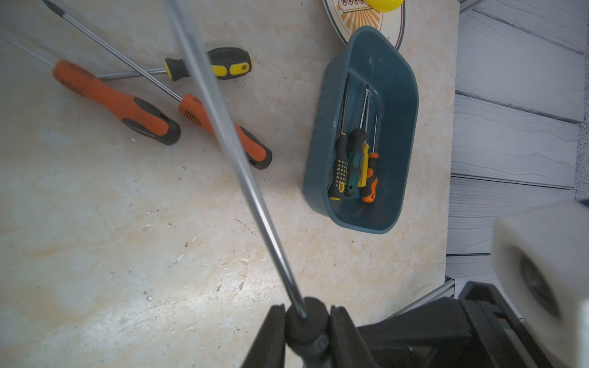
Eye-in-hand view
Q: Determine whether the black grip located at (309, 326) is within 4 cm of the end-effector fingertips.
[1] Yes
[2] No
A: [1] Yes
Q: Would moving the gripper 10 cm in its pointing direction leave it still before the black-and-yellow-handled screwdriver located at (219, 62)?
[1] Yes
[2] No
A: [1] Yes
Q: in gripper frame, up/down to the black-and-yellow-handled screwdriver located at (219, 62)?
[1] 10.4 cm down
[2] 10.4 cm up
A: [2] 10.4 cm up
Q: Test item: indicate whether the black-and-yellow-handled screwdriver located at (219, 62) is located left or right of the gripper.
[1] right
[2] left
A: [2] left
